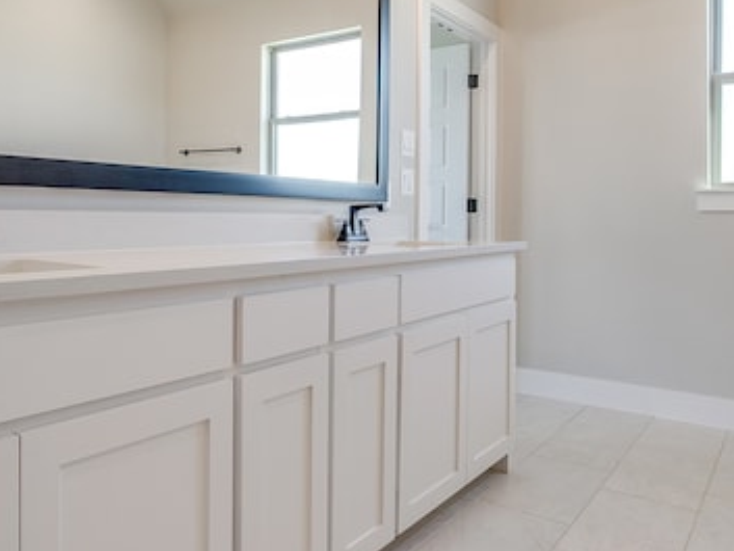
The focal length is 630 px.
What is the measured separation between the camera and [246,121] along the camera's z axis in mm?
1876

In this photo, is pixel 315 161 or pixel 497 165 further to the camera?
pixel 497 165

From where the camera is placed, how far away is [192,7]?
1710 mm

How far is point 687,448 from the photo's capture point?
293cm

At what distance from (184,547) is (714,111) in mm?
3115

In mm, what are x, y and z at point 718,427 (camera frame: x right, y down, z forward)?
(1597, 683, 3214)

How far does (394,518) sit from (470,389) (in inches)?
21.2

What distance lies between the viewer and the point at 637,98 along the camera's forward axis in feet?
10.7

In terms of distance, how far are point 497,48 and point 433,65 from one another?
1.21 ft

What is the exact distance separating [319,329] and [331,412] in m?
0.20

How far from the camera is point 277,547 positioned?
4.41 feet

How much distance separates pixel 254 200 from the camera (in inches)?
77.2

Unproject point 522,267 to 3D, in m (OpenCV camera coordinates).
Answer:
(0.84, -0.06, 3.64)

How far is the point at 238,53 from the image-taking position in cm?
185

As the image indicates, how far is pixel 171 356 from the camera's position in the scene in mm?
1066

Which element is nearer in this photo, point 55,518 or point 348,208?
point 55,518

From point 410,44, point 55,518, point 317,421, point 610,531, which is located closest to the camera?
point 55,518

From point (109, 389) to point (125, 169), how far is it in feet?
2.46

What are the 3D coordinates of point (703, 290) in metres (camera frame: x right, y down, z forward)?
(1.57, 0.05, 3.22)

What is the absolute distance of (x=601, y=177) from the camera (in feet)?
11.1

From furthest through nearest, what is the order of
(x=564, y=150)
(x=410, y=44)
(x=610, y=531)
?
(x=564, y=150) > (x=410, y=44) > (x=610, y=531)

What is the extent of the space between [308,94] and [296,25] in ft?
0.79

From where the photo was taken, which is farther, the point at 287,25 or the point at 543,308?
the point at 543,308
